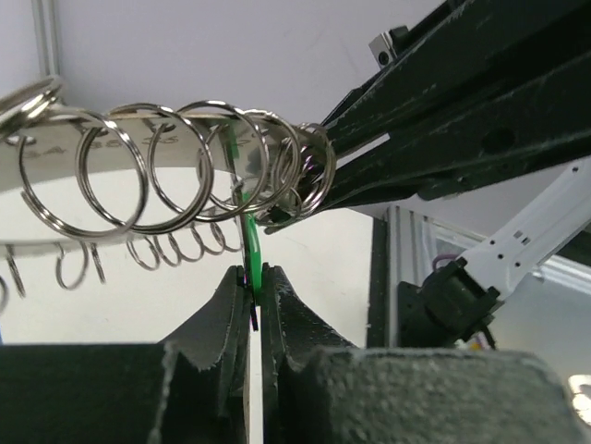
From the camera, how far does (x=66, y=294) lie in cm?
46.0

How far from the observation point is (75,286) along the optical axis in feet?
1.508

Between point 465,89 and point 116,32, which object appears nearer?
point 465,89

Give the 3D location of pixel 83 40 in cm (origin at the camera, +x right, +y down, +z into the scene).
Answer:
(-37.0, -31.7, 67.2)

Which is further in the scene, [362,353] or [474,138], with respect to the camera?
[474,138]

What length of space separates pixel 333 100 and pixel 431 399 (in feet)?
2.239

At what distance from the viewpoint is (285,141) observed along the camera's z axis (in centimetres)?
9.8

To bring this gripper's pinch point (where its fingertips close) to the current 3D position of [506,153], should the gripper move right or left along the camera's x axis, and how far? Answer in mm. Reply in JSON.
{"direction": "right", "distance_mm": 78}

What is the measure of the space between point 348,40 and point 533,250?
1.264 feet

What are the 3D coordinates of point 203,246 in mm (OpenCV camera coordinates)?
(-131, 35, 562)

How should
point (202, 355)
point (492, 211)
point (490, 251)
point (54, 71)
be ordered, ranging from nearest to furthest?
point (202, 355) < point (490, 251) < point (54, 71) < point (492, 211)

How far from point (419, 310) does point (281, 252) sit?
0.219 m

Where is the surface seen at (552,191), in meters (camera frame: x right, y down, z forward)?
(0.278, -0.032, 0.454)

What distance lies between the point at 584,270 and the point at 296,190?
0.960 m

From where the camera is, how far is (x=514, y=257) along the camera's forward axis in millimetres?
472

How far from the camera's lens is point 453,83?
125 mm

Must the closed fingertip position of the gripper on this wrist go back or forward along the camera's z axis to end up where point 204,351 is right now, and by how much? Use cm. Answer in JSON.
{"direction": "back", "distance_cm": 7.8}

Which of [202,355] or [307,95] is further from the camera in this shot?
[307,95]

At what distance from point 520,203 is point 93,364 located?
895mm

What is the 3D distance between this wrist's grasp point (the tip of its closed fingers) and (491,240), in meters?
0.416

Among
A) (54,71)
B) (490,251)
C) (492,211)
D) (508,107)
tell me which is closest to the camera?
(508,107)

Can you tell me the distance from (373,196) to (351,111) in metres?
0.048

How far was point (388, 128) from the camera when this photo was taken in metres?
0.134

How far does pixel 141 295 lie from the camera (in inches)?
19.42

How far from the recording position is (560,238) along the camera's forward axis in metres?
0.453

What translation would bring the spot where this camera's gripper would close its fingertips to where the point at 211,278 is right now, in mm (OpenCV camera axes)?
(-103, 59, 400)

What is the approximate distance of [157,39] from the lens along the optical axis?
2.137 ft
